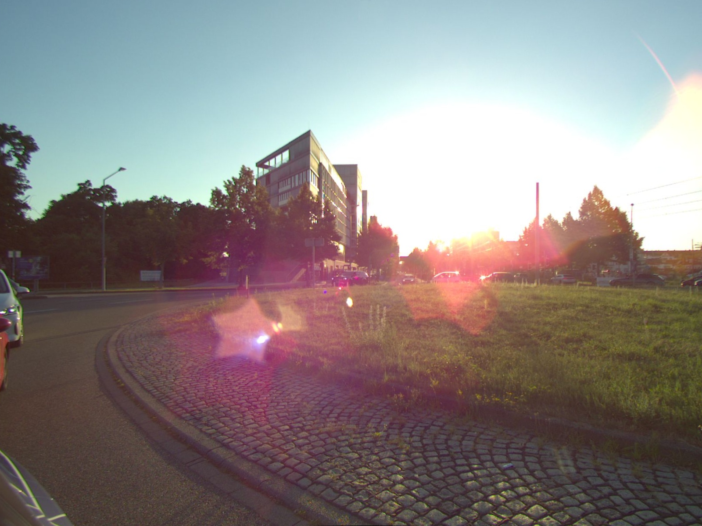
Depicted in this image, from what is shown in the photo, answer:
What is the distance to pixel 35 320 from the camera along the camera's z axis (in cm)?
1437

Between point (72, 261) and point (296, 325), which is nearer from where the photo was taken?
point (296, 325)

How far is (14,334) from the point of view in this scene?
8.56m

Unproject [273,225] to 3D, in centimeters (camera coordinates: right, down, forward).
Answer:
(-919, -439, 5295)

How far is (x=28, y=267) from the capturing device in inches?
1892

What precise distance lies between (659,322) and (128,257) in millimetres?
75678

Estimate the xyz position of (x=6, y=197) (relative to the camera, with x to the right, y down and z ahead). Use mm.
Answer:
(-34568, -6442, 45379)

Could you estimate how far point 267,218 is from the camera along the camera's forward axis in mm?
47719

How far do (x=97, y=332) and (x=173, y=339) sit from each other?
10.5 feet

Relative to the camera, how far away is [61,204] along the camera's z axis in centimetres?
6295

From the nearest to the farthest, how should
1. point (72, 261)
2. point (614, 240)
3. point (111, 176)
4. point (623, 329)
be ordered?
point (623, 329) < point (111, 176) < point (72, 261) < point (614, 240)

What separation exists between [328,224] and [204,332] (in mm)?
46747

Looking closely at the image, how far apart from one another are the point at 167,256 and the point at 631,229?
55857mm

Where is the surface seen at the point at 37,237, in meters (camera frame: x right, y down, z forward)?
(-38.14, -3.01, 54.83)

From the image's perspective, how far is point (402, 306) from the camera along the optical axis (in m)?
13.0

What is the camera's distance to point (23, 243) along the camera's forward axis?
152 ft

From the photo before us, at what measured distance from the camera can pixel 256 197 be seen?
162ft

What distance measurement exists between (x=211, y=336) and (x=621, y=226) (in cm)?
6984

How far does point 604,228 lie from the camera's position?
209 feet

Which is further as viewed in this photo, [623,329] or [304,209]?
[304,209]

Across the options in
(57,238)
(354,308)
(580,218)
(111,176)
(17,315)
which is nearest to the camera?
(17,315)

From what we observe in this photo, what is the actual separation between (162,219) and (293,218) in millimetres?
15328

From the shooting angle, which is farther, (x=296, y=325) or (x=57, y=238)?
(x=57, y=238)
